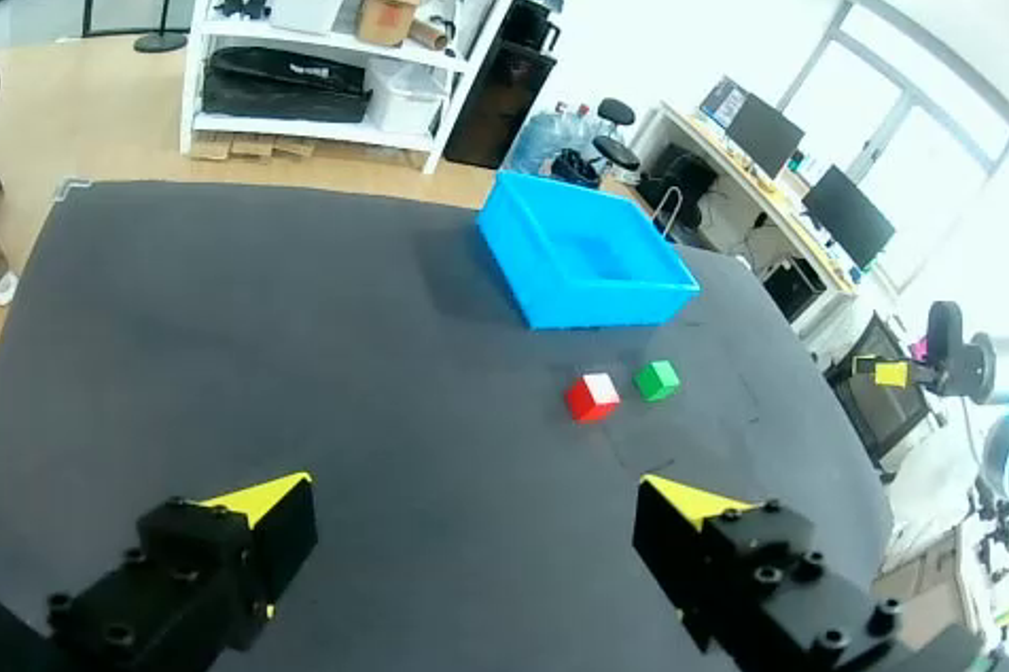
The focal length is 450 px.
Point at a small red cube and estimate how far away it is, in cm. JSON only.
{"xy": [592, 395], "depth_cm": 35.6}
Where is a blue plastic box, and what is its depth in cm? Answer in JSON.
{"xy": [583, 257], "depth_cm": 54.4}
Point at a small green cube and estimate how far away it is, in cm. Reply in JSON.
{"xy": [658, 382], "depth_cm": 41.0}
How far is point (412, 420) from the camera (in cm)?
30.6
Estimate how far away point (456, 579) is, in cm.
23.8
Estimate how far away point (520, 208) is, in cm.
42.2
